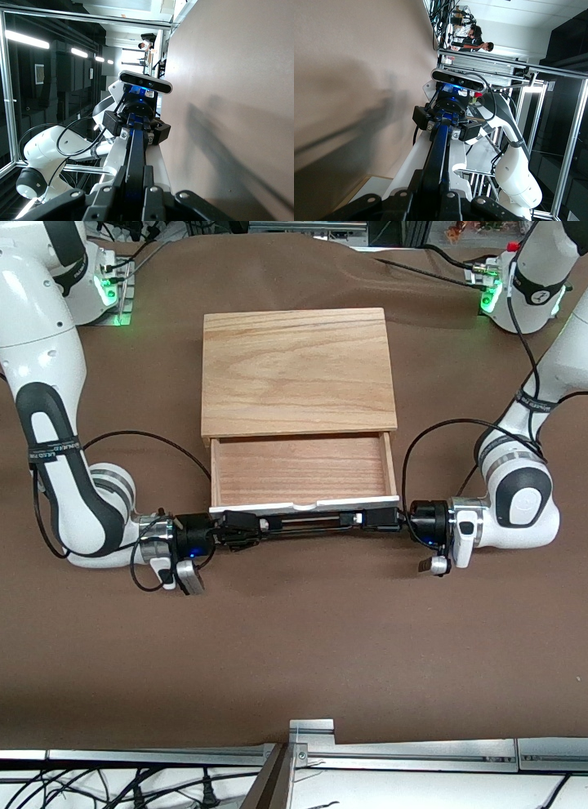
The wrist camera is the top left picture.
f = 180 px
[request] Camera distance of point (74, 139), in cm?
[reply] I'd say 59.7cm.
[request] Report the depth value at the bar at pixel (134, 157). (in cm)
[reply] I'd say 16.5cm.
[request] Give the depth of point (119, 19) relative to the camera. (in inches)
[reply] About 46.7in.
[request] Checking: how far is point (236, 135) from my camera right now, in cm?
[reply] Looks like 29.4cm.
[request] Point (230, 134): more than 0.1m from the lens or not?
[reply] yes
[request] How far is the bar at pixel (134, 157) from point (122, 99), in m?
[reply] Roughly 0.188m.
